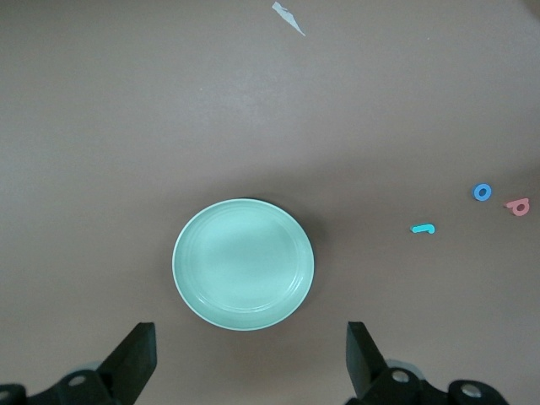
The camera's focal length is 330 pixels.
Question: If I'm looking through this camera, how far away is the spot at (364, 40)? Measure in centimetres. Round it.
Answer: 42 cm or so.

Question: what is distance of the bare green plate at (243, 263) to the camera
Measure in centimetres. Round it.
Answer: The depth is 48 cm.

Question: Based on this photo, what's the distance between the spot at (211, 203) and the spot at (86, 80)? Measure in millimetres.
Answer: Roughly 228 mm in a straight line.

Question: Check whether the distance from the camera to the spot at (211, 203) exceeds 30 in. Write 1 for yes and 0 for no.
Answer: 0

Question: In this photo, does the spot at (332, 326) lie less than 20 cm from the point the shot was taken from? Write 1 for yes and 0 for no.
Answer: 0

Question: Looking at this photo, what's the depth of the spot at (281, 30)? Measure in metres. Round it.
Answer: 0.42 m or so.

